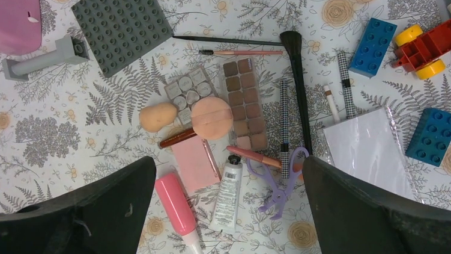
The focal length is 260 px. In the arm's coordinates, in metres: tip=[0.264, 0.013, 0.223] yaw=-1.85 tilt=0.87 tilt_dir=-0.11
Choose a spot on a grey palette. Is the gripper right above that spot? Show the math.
Grey palette: pixel (188, 91)
Where the gripper would land: (262, 138)
Gap right in the picture ≈ -0.105 m
Gap up in the picture ≈ 0.068 m
Picture right, in the arm's axes = (cos(yaw), sin(yaw)) = (cos(-1.85), sin(-1.85)) = (-0.276, -0.961)
Picture up, in the arm's axes = (-sin(yaw), cos(yaw)) = (0.961, -0.276)
Move = gap right * picture right + gap up * picture up = -0.105 * (-0.276, -0.961) + 0.068 * (0.961, -0.276) = (0.094, 0.082) m
New position = tip + move = (0.264, 0.013) + (0.094, 0.082) = (0.358, 0.095) m
Distance to move = sqrt(0.094^2 + 0.082^2) = 0.125 m
Lined up (within 0.02 m)? 0.125 >= 0.02, so no
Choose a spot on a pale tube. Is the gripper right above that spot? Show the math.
Pale tube: pixel (227, 193)
Where the gripper would land: (262, 138)
Gap right in the picture ≈ -0.047 m
Gap up in the picture ≈ -0.076 m
Picture right, in the arm's axes = (cos(yaw), sin(yaw)) = (cos(-1.85), sin(-1.85)) = (-0.276, -0.961)
Picture up, in the arm's axes = (-sin(yaw), cos(yaw)) = (0.961, -0.276)
Move = gap right * picture right + gap up * picture up = -0.047 * (-0.276, -0.961) + (-0.076) * (0.961, -0.276) = (-0.060, 0.066) m
New position = tip + move = (0.264, 0.013) + (-0.060, 0.066) = (0.204, 0.079) m
Distance to move = sqrt((-0.060)^2 + 0.066^2) = 0.089 m
Lined up (within 0.02 m)? 0.089 >= 0.02, so no
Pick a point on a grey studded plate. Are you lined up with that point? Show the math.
Grey studded plate: pixel (122, 25)
Where the gripper would land: (262, 138)
Gap right in the picture ≈ -0.210 m
Gap up in the picture ≈ 0.171 m
Picture right, in the arm's axes = (cos(yaw), sin(yaw)) = (cos(-1.85), sin(-1.85)) = (-0.276, -0.961)
Picture up, in the arm's axes = (-sin(yaw), cos(yaw)) = (0.961, -0.276)
Move = gap right * picture right + gap up * picture up = -0.210 * (-0.276, -0.961) + 0.171 * (0.961, -0.276) = (0.222, 0.155) m
New position = tip + move = (0.264, 0.013) + (0.222, 0.155) = (0.486, 0.168) m
Distance to move = sqrt(0.222^2 + 0.155^2) = 0.271 m
Lined up (within 0.02 m)? 0.271 >= 0.02, so no
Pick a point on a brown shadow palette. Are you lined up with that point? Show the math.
Brown shadow palette: pixel (247, 105)
Where the gripper would land: (262, 138)
Gap right in the picture ≈ -0.021 m
Gap up in the picture ≈ 0.046 m
Picture right, in the arm's axes = (cos(yaw), sin(yaw)) = (cos(-1.85), sin(-1.85)) = (-0.276, -0.961)
Picture up, in the arm's axes = (-sin(yaw), cos(yaw)) = (0.961, -0.276)
Move = gap right * picture right + gap up * picture up = -0.021 * (-0.276, -0.961) + 0.046 * (0.961, -0.276) = (0.050, 0.007) m
New position = tip + move = (0.264, 0.013) + (0.050, 0.007) = (0.314, 0.020) m
Distance to move = sqrt(0.050^2 + 0.007^2) = 0.050 m
Lined up (within 0.02 m)? 0.050 >= 0.02, so no
